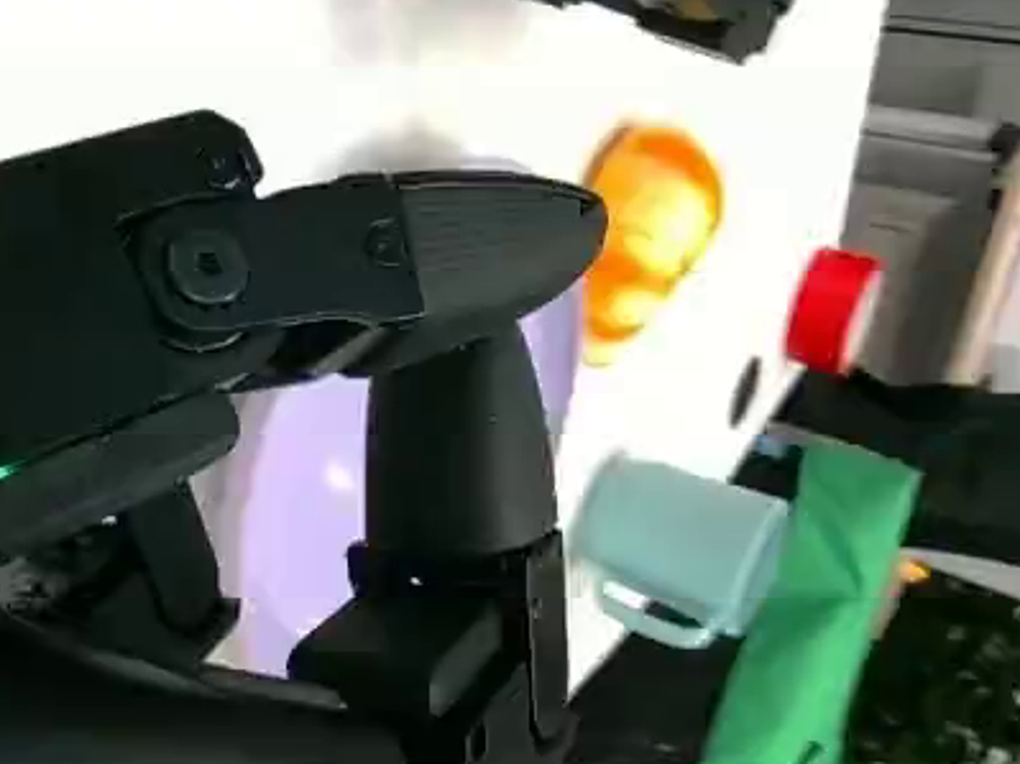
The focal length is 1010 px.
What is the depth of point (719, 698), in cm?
102.0
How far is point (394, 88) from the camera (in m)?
0.29
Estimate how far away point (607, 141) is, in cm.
42.2
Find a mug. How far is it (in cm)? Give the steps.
Location: (683, 542)
Edges: (576, 528), (770, 585)
Size in pixels = √((770 − 576)² + (585 − 528)²) = 202 px
Physical size ≈ 11.0 cm
Depth = focal length × physical size ÷ size in pixels = 1010 × 11.0 ÷ 202 = 55.0 cm
